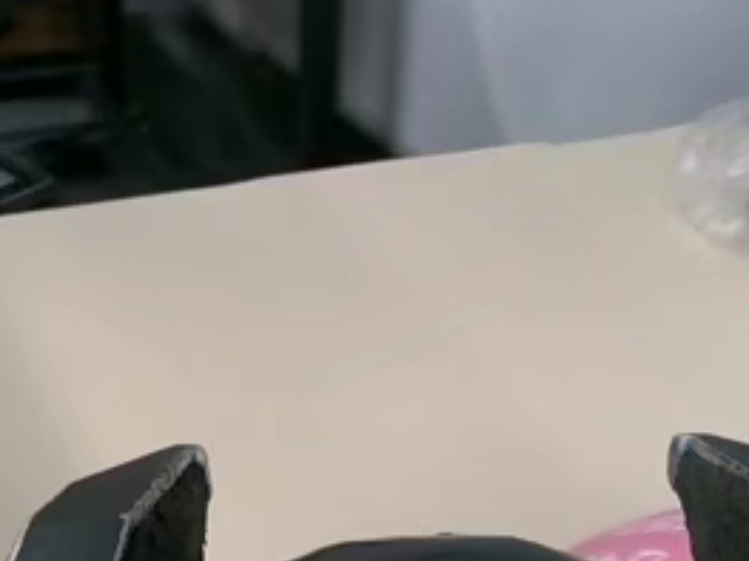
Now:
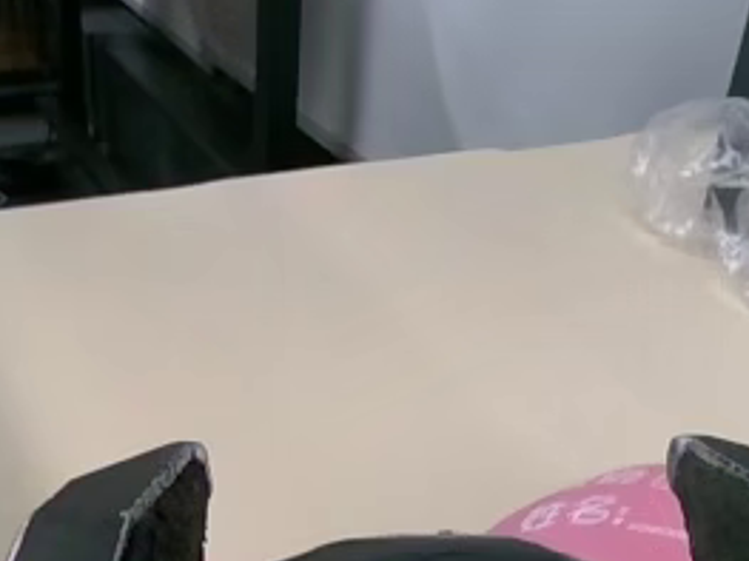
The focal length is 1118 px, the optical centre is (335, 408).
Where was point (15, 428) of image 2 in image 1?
[65, 434]
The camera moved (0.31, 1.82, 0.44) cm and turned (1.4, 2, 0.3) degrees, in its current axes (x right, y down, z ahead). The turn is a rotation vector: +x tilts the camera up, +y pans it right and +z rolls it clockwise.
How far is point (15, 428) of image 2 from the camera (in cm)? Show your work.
Same point in image 1: (65, 434)
Lens distortion: small
Corrected for the turn = (65, 434) rotated by (-1.4, -2, -0.3) degrees = (23, 463)
Shift in y = 463 − 428 = 35 px
Pixels from centre = 463 − 408 = 55 px
Depth = (focal length × move down − pixels from centre × move ahead) ÷ shift = (1118 × 1.82 − 55 × 0.44) ÷ 35 = (2034.76 − 24.2) ÷ 35 = 2010.56 ÷ 35 = 57.4 cm
